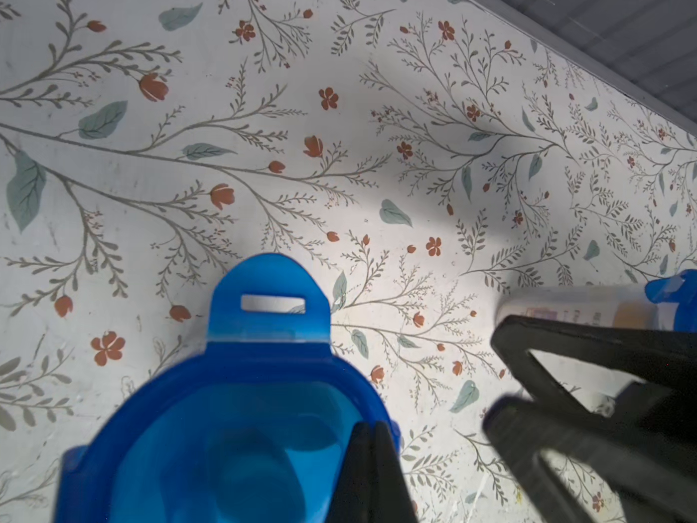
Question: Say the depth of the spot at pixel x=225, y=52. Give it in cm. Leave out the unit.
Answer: 23.1

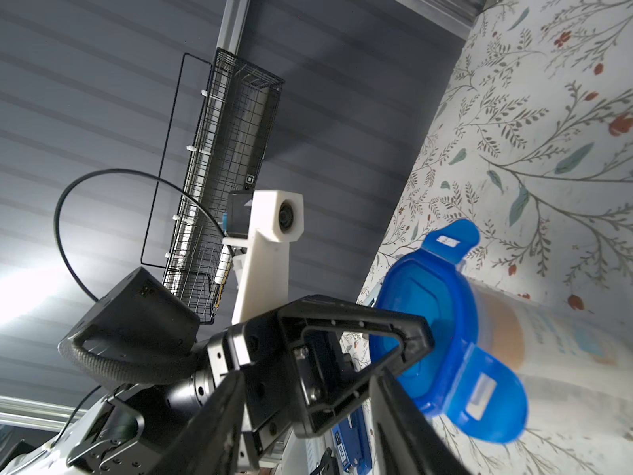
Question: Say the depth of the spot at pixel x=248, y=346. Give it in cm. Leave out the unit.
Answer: 13.3

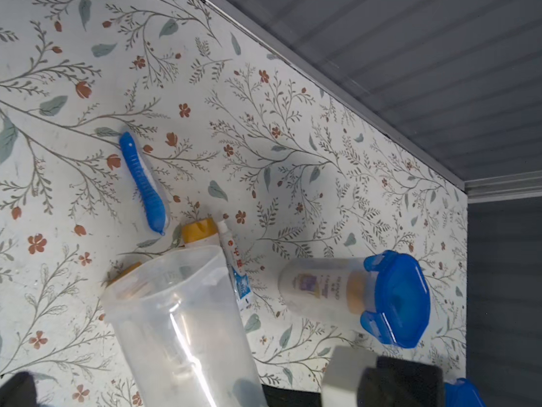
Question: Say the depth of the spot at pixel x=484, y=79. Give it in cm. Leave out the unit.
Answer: 57.7

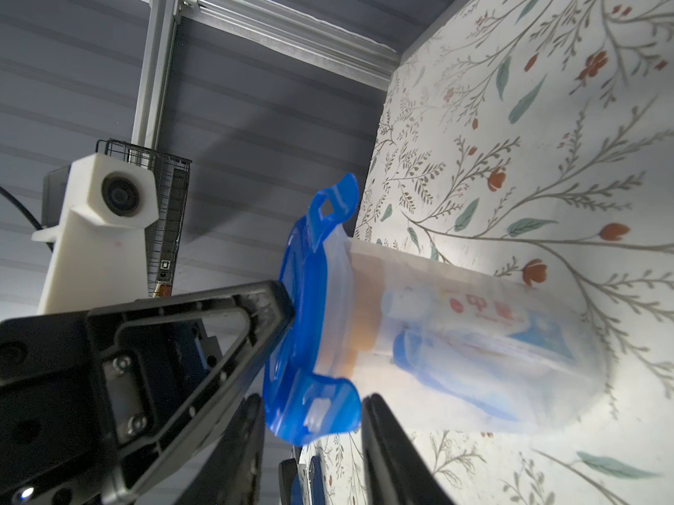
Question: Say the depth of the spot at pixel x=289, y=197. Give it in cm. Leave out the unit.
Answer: 52.5

